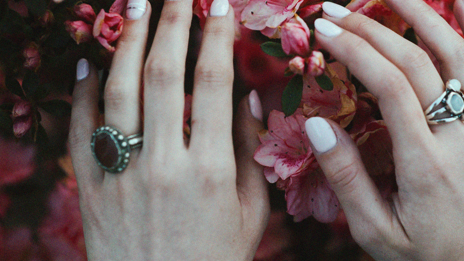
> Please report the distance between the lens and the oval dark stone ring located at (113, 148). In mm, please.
353 millimetres
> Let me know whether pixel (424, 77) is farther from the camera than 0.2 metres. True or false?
True
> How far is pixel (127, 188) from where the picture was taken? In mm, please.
356 millimetres
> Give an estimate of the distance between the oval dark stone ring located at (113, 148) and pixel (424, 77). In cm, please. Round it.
17 centimetres
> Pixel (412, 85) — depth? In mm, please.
357 millimetres
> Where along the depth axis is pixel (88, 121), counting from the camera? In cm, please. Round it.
37 centimetres
